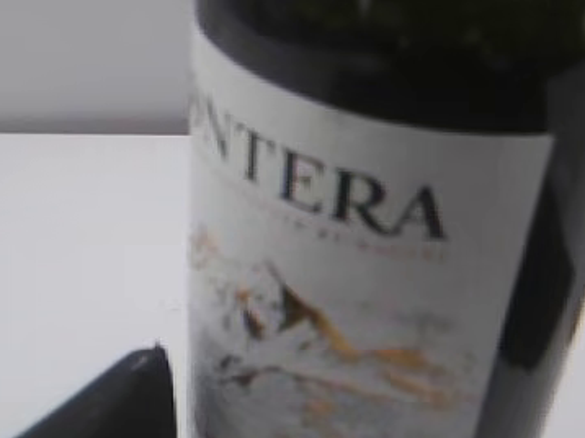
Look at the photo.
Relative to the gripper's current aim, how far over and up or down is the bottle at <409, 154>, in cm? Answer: 0.1 centimetres to the left, 4.7 centimetres up
